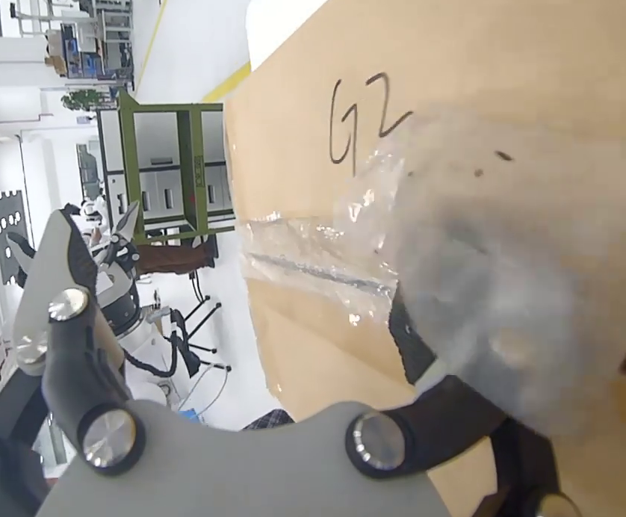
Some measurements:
Give me the range from the camera to the green rack located at x=168, y=171.
1.71 meters.
Need depth of the point at x=420, y=326 from the camera.
0.09 meters.
Please identify which of the point at x=225, y=276 and the point at x=197, y=287 is nearest the camera.
The point at x=225, y=276.
Which of the two, the point at x=466, y=366 or the point at x=228, y=342, is further from the camera?
The point at x=228, y=342.
i need the depth for the point at x=206, y=310
3.30 meters.
How much is the distance from the point at x=228, y=342 to the point at x=220, y=285?
0.47 meters.
